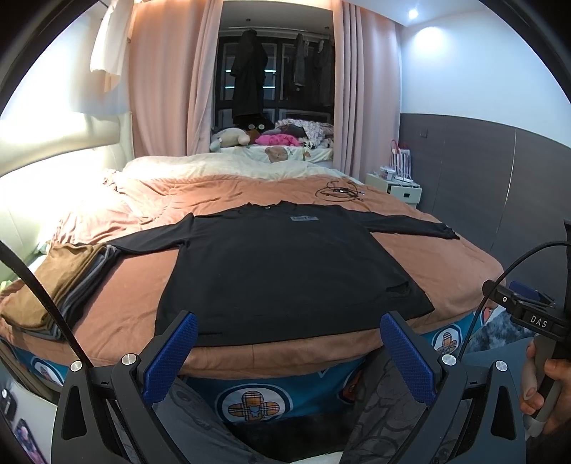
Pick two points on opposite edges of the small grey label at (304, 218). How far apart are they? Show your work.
Physical span: about 9.9 cm
Edge pixels: (291, 218), (318, 218)
Span in the image = 318 - 291 = 27 px
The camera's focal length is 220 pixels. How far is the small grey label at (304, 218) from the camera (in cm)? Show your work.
Distance from the camera = focal length * physical span / span in the image = 220 * 9.9 / 27 = 80.7 cm
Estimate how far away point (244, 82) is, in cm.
169.5
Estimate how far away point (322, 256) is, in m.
0.544
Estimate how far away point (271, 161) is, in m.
1.839
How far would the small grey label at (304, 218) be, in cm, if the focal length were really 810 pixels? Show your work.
Distance from the camera = focal length * physical span / span in the image = 810 * 9.9 / 27 = 297.0 cm
